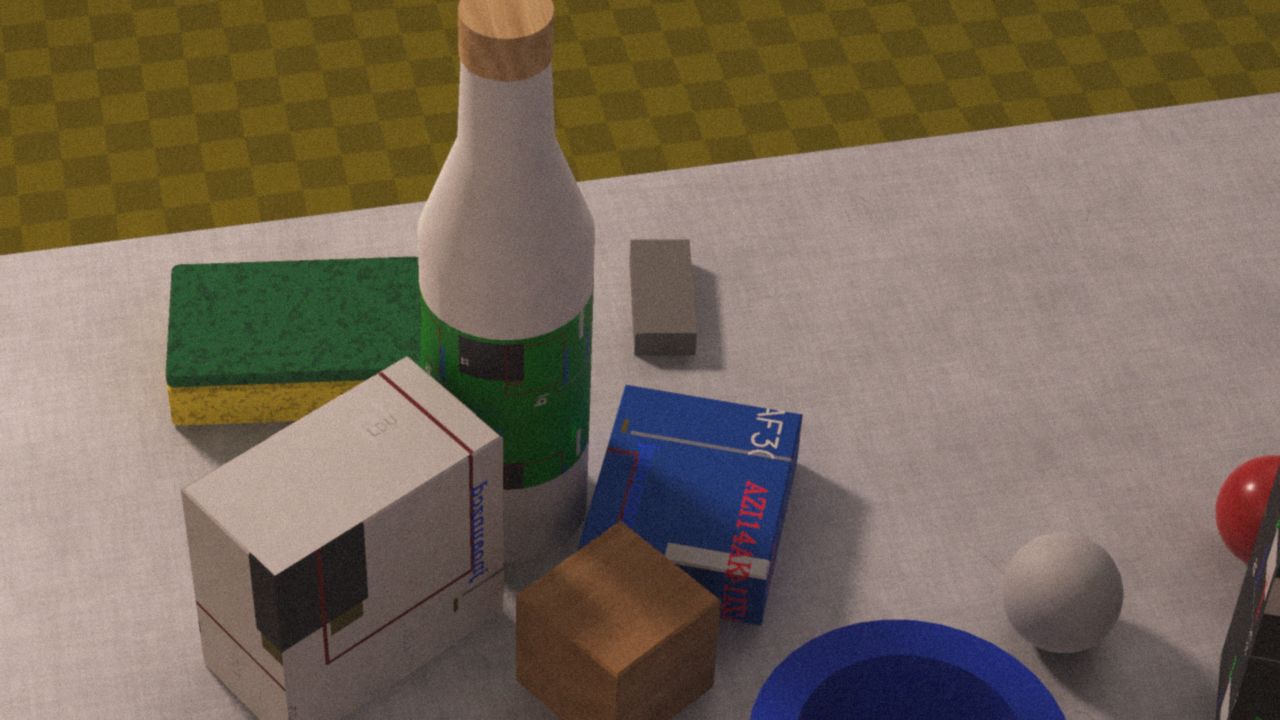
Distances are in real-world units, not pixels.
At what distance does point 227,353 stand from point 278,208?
1.357 metres

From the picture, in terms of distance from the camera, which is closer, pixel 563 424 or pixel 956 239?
pixel 563 424

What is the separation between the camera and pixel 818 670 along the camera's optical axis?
0.867 m

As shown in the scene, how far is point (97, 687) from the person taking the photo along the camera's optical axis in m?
0.911

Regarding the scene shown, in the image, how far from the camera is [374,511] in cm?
85.0

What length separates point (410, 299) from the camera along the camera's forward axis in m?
1.014

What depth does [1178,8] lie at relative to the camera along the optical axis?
101.75 inches

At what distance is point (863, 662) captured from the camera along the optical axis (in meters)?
0.871

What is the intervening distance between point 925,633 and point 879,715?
37mm

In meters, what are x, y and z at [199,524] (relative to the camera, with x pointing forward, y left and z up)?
(0.857, 0.145, -0.054)

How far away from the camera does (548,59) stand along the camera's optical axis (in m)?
0.822

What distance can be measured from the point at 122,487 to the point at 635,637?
0.224 meters

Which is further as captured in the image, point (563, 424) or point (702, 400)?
point (702, 400)

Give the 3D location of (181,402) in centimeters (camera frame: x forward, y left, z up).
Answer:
(98.9, 17.4, -1.6)

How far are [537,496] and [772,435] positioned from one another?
0.312 ft

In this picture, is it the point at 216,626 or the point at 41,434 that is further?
the point at 41,434

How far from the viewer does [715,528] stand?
93.7cm
